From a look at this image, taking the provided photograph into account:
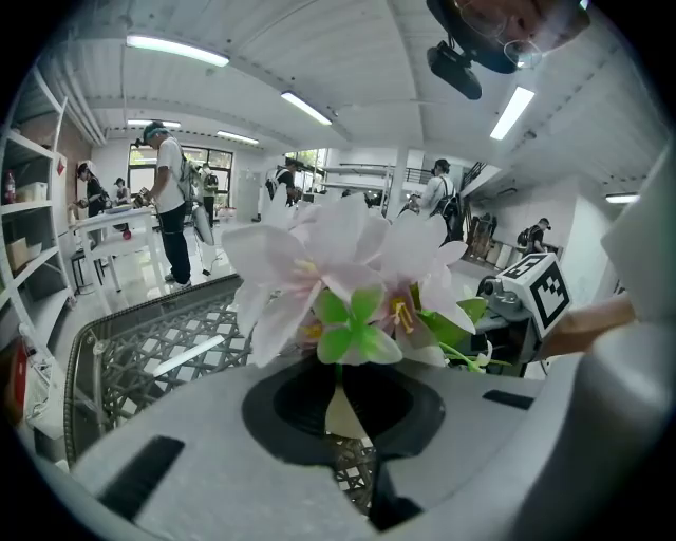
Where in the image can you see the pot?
[340, 409]

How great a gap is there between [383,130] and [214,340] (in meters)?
4.404

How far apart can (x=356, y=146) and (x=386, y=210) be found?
2.140 m

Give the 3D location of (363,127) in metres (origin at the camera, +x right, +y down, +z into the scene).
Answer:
(0.602, -3.254, 2.915)

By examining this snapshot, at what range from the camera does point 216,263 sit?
1.794m

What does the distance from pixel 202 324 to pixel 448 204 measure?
7.294ft

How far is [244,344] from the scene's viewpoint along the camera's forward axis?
19.4 cm

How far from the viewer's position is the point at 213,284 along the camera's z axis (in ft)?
0.962

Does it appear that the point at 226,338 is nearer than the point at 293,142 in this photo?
Yes

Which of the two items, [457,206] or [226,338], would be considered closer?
[226,338]

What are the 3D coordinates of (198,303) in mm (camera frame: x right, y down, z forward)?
(-258, 65, 236)

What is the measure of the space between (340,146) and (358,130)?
117.5 centimetres

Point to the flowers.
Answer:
[349, 275]

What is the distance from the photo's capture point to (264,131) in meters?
3.253

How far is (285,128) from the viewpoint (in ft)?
10.647

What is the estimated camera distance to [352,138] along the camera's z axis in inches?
140.14

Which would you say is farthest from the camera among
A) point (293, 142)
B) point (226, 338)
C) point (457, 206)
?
point (293, 142)

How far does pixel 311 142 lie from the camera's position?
405.2 cm

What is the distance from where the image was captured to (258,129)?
3.103m
